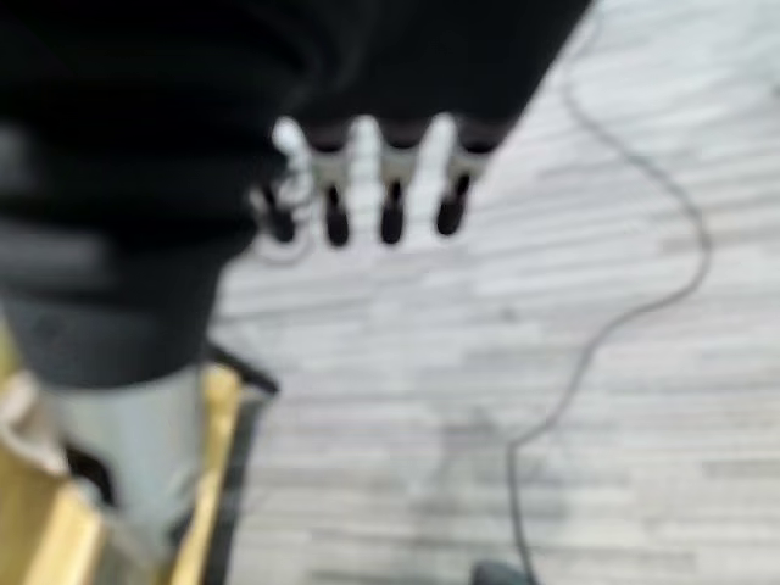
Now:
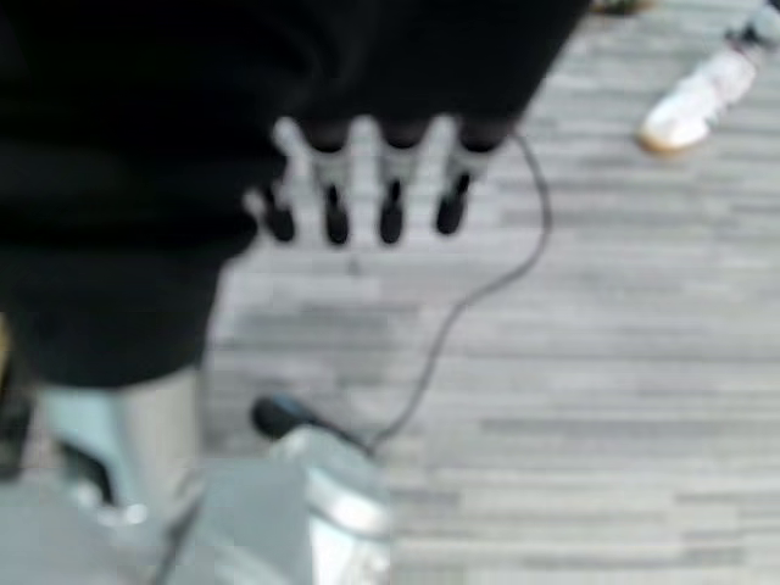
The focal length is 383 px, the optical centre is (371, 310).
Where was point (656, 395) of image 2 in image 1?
out of view
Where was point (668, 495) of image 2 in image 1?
out of view
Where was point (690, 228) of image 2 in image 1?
out of view
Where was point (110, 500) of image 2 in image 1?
on the gripper
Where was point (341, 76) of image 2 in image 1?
on the gripper
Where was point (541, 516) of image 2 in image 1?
out of view
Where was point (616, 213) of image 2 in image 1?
out of view
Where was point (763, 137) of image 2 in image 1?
out of view
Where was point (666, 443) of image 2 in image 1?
out of view
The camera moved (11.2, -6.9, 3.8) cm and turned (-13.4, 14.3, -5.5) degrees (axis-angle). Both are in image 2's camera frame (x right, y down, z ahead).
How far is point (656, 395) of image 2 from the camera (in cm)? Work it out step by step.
Same point in image 1: out of view, so can't triangulate
Estimated depth ≈ 63.7 cm
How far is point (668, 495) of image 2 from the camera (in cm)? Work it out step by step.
Same point in image 1: out of view, so can't triangulate
Estimated depth ≈ 59.4 cm
